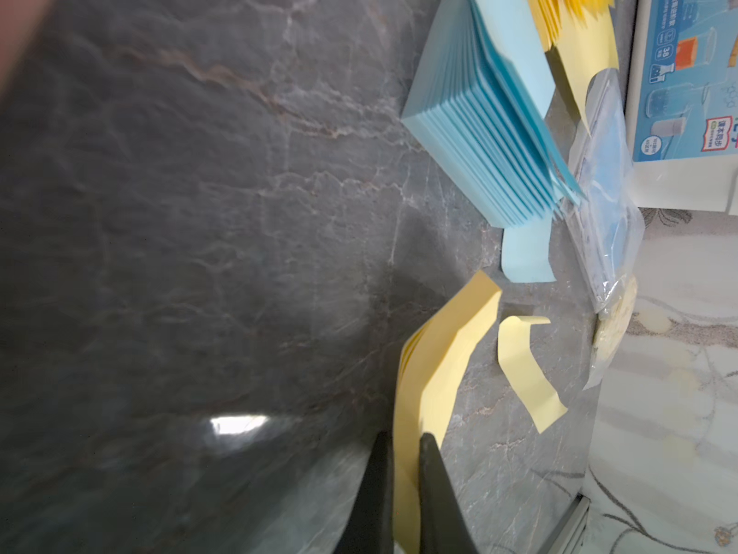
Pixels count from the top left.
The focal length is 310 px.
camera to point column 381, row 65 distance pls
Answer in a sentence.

That's 9.2 cm.

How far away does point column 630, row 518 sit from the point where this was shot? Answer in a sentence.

Its depth is about 47.3 cm.

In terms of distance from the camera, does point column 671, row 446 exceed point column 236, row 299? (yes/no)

Yes

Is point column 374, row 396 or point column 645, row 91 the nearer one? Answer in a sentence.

I'd say point column 374, row 396.

